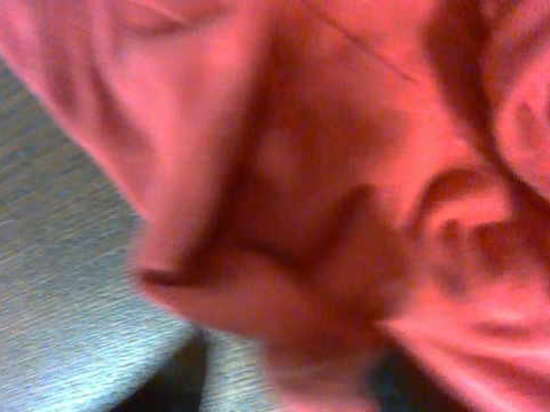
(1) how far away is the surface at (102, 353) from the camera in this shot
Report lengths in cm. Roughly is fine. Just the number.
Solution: 13
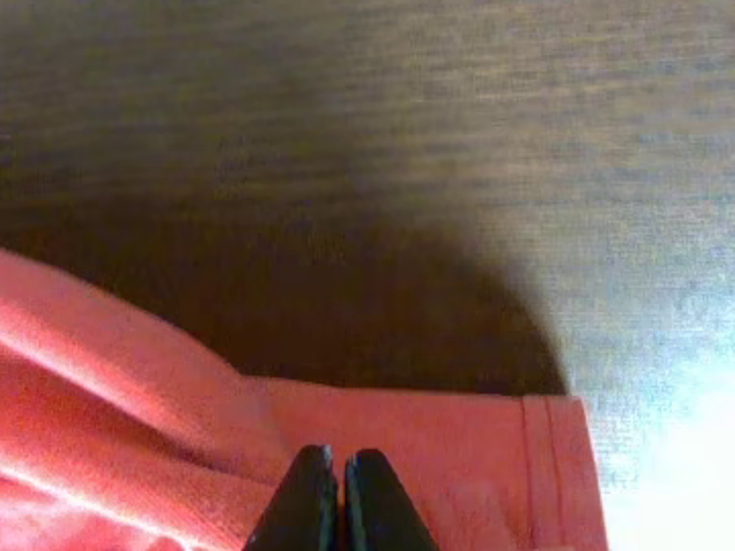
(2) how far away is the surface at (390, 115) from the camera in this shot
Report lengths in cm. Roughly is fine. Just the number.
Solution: 18
